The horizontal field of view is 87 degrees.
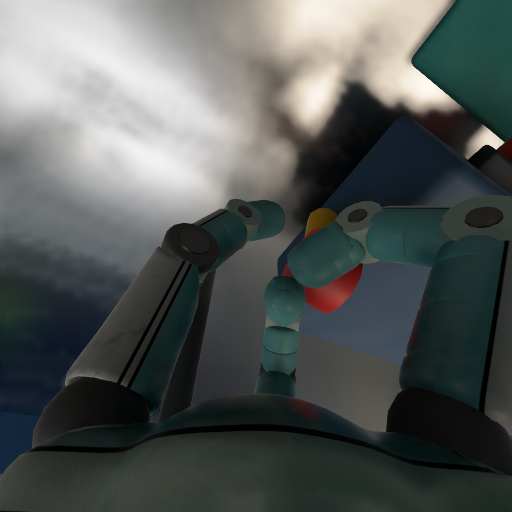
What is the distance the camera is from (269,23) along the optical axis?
0.156 m

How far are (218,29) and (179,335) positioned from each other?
180 millimetres

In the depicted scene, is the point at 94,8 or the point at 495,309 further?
the point at 94,8

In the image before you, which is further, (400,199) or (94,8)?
(94,8)

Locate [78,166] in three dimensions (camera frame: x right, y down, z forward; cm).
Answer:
(-14.8, -7.5, 22.3)

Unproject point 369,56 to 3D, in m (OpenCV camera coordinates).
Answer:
(0.070, -0.124, 0.166)

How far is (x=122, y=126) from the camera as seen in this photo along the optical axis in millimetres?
199

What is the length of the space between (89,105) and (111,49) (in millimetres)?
42

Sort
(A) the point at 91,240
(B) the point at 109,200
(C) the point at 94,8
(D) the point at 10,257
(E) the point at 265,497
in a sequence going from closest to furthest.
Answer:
(E) the point at 265,497 < (C) the point at 94,8 < (B) the point at 109,200 < (A) the point at 91,240 < (D) the point at 10,257

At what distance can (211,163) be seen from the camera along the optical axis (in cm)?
21.7

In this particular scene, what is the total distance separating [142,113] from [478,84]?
0.223 m

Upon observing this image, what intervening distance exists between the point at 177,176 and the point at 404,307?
198 mm

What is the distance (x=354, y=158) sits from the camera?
0.691 ft

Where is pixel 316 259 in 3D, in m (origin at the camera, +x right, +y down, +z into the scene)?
(0.021, 0.001, 0.091)

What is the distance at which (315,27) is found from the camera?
0.515ft

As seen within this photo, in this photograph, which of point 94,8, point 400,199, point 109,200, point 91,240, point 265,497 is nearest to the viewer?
point 265,497

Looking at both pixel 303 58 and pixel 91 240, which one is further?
pixel 91 240

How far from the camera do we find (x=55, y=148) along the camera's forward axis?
0.697 feet

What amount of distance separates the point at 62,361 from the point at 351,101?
1.983 ft

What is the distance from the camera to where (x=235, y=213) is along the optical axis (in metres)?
0.107

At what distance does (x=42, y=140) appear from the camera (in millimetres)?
208

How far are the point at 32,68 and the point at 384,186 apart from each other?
23.4cm

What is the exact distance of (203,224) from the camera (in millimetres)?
93
